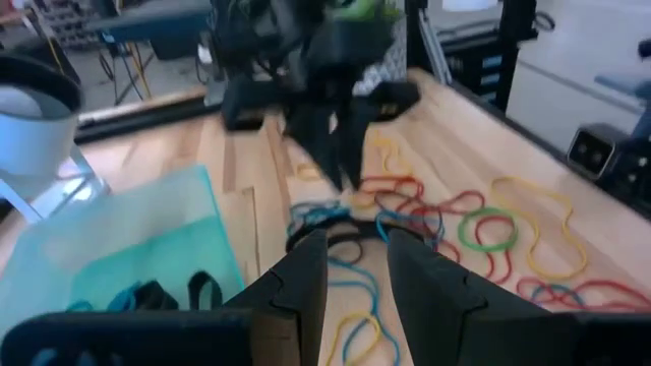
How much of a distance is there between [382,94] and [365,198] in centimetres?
12.4

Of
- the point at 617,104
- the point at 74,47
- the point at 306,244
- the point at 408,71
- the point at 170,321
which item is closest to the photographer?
the point at 170,321

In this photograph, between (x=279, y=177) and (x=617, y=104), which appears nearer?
(x=279, y=177)

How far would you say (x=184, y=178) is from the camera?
0.371m

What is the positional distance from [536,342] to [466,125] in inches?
19.12

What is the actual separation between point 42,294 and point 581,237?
1.742 ft

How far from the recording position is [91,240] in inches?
14.30

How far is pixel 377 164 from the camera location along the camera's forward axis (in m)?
0.438

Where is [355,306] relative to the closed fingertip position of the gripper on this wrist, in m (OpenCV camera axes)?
(0.013, 0.084, 0.171)

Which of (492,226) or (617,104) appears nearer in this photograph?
(492,226)

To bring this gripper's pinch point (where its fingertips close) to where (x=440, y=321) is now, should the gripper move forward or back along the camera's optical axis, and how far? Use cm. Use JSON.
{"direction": "back", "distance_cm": 4.2}

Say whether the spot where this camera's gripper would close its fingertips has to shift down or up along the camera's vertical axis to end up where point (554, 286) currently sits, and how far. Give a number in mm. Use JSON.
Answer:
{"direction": "down", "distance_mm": 63}

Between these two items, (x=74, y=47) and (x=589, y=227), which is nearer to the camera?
(x=589, y=227)

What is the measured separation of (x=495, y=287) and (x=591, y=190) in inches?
14.46

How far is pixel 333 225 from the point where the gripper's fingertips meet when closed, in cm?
25.0

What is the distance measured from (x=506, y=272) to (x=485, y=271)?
0.016 m

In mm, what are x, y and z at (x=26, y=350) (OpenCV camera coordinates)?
(-33, 18, 35)

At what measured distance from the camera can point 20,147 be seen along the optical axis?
37.5cm

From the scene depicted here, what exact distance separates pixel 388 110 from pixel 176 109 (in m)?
0.500

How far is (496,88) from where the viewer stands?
76.0 centimetres

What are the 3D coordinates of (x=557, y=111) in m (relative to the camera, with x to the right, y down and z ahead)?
(1.329, -0.434, 1.888)

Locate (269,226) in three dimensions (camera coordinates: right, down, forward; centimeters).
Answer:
(-6.8, 4.6, 37.6)

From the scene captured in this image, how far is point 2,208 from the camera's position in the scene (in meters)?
0.470

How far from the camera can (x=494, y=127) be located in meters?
0.465

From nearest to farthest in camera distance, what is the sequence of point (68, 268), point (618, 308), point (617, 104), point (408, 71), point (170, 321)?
point (170, 321)
point (618, 308)
point (68, 268)
point (408, 71)
point (617, 104)

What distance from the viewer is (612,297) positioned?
0.827 feet

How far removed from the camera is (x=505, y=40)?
27.54 inches
